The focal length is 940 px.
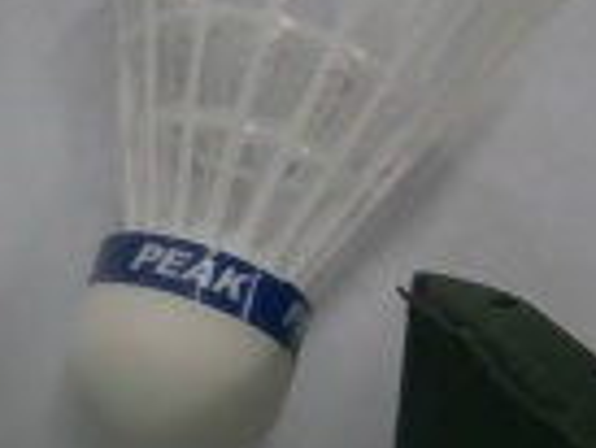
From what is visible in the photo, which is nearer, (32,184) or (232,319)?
(232,319)

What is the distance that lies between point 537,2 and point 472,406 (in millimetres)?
45

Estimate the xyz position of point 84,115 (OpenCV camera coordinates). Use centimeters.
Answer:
(-3.1, -1.6, 13.5)

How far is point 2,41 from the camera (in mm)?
136

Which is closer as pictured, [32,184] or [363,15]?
[363,15]

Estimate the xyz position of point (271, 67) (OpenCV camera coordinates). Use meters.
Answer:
(-0.003, -0.014, 0.090)

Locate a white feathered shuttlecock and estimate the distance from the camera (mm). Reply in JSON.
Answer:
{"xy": [250, 132], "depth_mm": 89}

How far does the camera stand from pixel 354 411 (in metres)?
0.128

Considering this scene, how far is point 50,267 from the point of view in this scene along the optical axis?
120 mm

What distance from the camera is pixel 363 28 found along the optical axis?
92 mm

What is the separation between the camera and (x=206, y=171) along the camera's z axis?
90 millimetres

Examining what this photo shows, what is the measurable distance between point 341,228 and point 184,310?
18mm

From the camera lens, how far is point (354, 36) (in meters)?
0.091

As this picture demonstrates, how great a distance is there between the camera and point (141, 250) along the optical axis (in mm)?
93

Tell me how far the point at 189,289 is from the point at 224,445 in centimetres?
1.7

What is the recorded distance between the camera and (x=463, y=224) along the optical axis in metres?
0.154
